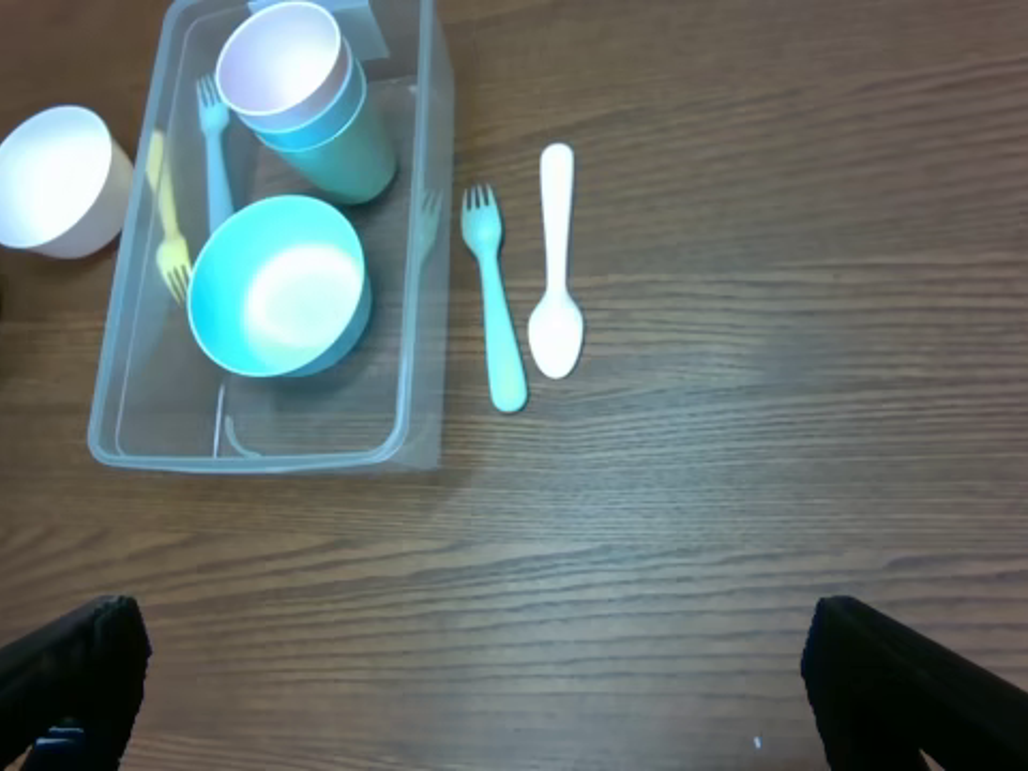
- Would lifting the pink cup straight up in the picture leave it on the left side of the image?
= yes
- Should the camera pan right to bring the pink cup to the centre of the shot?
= no
